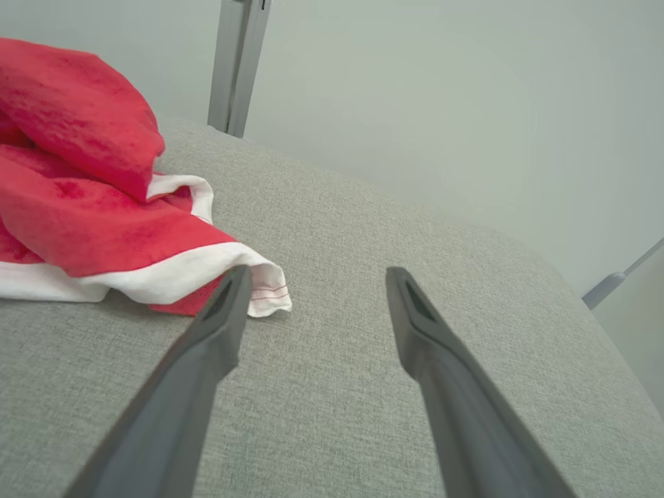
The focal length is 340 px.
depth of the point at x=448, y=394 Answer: 2.7 in.
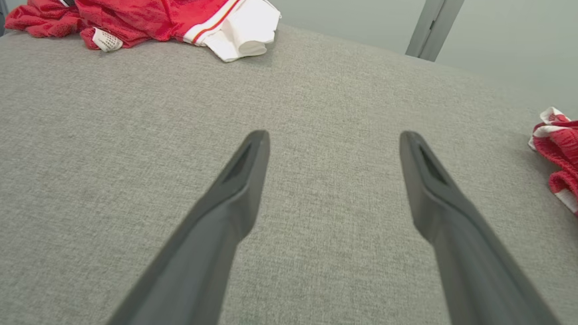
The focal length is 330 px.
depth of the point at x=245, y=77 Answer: 11.9 in.
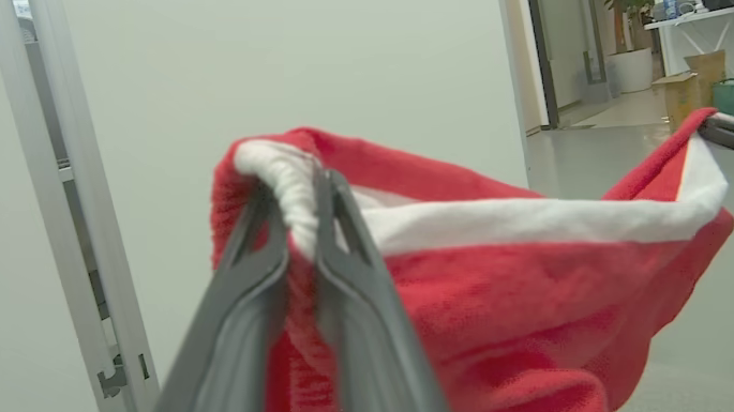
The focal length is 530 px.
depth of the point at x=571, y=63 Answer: 167.0 in.
